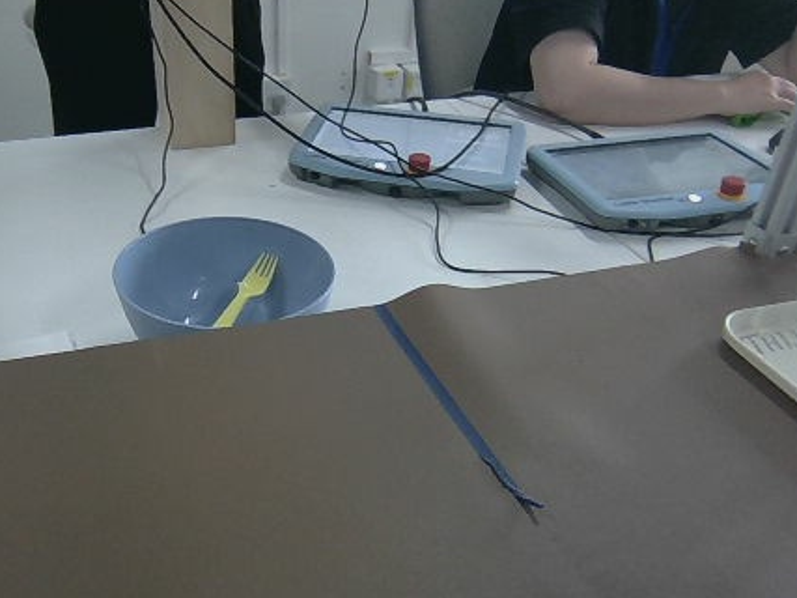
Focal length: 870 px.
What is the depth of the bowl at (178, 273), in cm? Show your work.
Actual size: about 19.6 cm
Edge pixels: (114, 285), (330, 258)
Size in the image = sqrt((330 - 114)^2 + (285 - 258)^2) = 218 px
Depth = focal length * actual size / size in the image = 870 * 19.6 / 218 = 78.2 cm
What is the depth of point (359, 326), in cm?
68.9
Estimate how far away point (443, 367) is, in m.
0.65
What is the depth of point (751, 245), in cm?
78.7
